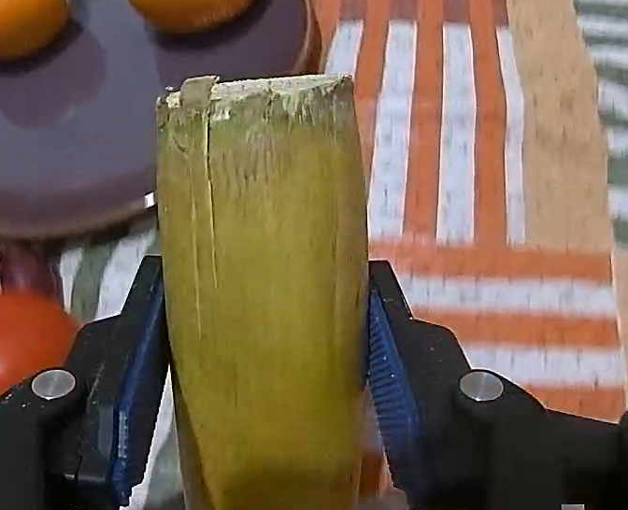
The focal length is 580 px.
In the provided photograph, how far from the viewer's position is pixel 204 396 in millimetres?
97

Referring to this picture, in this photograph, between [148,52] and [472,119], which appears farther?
[148,52]

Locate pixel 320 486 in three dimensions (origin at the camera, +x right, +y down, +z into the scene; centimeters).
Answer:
(0.2, 4.3, 10.2)

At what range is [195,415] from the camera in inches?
3.89

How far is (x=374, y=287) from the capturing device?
0.364 ft

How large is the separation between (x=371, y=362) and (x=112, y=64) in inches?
8.07

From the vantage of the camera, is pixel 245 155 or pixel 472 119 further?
pixel 472 119

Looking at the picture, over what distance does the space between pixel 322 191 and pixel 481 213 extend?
4.48 inches

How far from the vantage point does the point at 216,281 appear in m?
0.090

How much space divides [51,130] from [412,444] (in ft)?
0.691

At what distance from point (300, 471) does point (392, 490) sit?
5.6 centimetres

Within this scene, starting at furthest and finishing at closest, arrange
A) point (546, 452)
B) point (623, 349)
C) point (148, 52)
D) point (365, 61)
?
point (148, 52) > point (365, 61) > point (623, 349) > point (546, 452)

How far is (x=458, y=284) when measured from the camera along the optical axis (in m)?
0.180

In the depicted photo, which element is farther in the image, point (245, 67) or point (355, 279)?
point (245, 67)

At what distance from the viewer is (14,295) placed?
0.151 meters

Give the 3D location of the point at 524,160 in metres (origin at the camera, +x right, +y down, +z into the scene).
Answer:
(0.076, -0.031, 0.195)

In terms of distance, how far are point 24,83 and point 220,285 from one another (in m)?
0.217

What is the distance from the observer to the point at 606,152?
0.635 feet

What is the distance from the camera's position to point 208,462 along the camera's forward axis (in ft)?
0.329

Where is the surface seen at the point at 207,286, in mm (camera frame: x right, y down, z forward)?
(-17, 5, 91)

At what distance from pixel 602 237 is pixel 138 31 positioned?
0.223 metres

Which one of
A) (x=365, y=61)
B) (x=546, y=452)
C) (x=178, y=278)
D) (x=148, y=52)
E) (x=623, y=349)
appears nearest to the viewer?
(x=546, y=452)

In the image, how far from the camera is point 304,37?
21.4 centimetres
